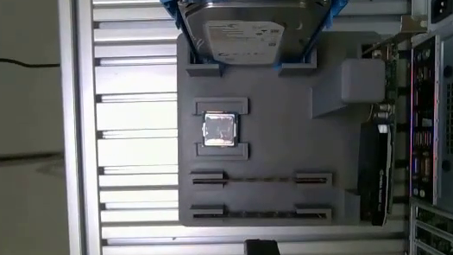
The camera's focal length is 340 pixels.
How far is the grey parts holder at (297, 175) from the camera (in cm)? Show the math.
True size ≈ 16.3 cm
Edge pixels: (278, 69), (278, 225)
Apparent size = 225 − 69 = 156 px
Distance = focal length × true size / apparent size = 340 × 16.3 / 156 = 35.5 cm
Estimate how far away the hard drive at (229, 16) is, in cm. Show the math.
True size ≈ 11.1 cm
Edge pixels: (171, 15), (333, 18)
Apparent size = √((333 − 171)² + (18 − 15)²) = 162 px
Distance = focal length × true size / apparent size = 340 × 11.1 / 162 = 23.3 cm
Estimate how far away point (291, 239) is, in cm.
37.4
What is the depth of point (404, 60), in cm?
36.6
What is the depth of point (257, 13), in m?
0.227
